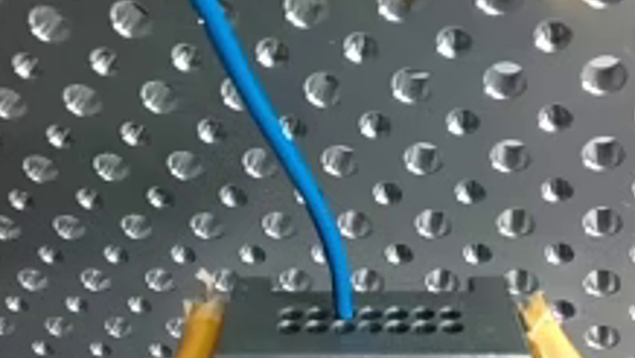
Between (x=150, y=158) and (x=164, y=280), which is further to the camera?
(x=164, y=280)

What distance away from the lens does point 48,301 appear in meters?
0.27

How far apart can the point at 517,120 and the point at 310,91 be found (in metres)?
0.05

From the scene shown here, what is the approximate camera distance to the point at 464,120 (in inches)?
7.79

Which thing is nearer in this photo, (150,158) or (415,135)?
(415,135)

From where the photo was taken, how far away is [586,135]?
0.19 metres

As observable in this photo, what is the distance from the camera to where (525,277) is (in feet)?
0.73

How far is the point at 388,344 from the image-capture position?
0.11 m

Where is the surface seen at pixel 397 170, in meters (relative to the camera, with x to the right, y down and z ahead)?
(0.019, -0.002, 0.207)

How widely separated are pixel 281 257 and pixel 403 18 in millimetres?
79

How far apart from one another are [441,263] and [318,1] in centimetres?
7.6

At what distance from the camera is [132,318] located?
262 mm

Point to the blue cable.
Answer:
[234,56]

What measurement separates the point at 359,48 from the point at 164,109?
51 mm

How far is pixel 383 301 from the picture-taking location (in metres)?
0.12

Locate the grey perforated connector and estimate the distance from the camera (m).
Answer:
(377, 341), 0.113 m

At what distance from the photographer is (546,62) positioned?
0.595ft

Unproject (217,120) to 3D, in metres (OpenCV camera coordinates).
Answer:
(-0.024, -0.014, 0.210)
